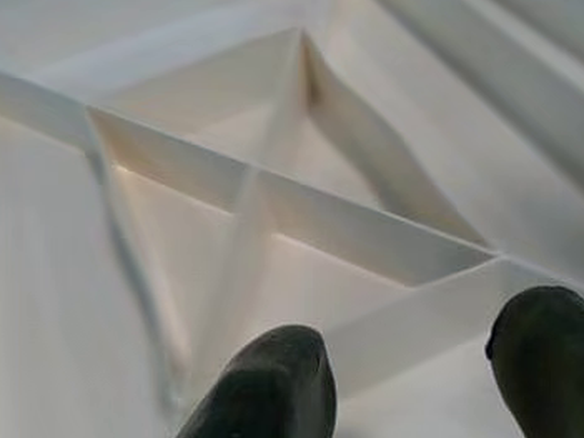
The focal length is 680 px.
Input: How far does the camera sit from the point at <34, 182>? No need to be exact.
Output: 230 millimetres
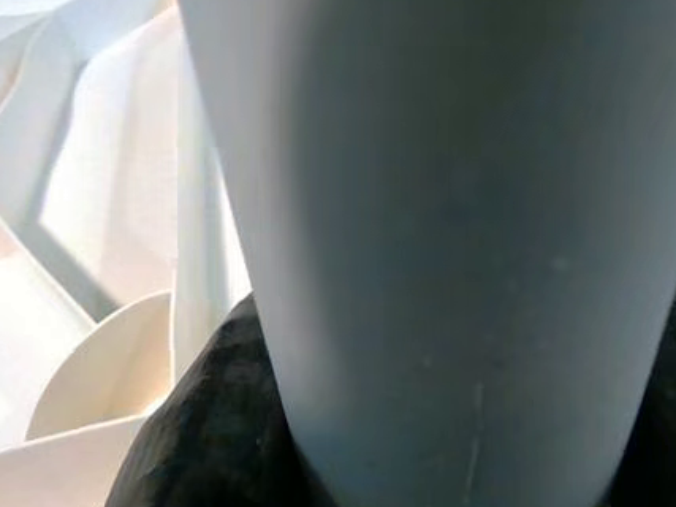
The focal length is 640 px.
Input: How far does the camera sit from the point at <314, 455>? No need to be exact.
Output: 62 millimetres
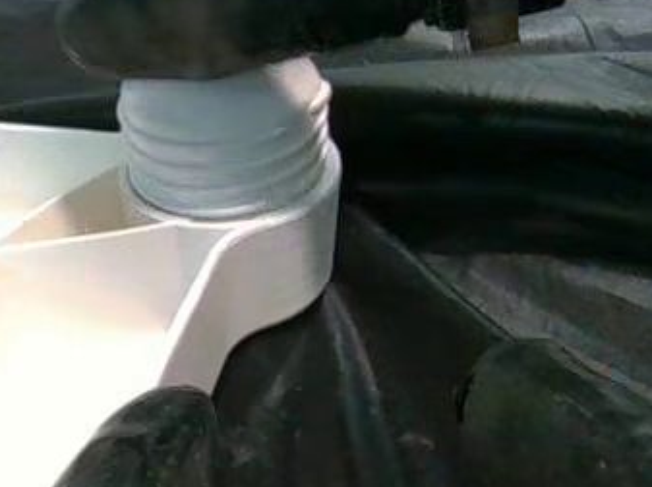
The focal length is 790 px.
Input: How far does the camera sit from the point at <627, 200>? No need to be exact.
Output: 220 millimetres
